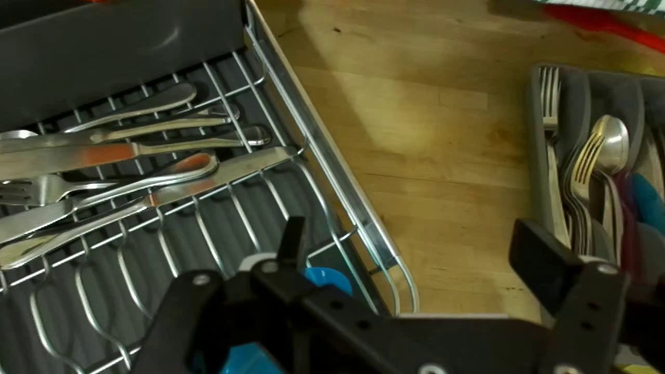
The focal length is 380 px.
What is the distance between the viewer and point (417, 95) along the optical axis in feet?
1.437

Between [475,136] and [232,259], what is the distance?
0.291m

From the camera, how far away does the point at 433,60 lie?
1.495 ft

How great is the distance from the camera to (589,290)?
0.098 m

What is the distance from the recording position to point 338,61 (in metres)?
0.443

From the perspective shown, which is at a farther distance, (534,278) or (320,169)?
(320,169)

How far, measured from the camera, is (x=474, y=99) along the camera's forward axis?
0.444 meters

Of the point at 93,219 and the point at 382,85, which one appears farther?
the point at 382,85

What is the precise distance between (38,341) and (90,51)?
0.234 meters

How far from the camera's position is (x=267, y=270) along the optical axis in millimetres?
113

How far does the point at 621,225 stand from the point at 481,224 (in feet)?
0.451

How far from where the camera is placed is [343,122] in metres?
0.419

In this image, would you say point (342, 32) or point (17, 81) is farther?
point (342, 32)

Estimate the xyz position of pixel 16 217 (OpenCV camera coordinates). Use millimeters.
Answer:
(-257, 24, 308)

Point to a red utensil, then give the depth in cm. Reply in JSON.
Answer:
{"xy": [605, 23], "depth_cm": 49.4}

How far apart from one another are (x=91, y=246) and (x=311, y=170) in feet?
0.656

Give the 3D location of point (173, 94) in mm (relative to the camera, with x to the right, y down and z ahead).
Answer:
(-151, -88, 357)

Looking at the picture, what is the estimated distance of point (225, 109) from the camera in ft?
1.195

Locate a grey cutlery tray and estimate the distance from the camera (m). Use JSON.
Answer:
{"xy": [575, 99], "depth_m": 0.417}
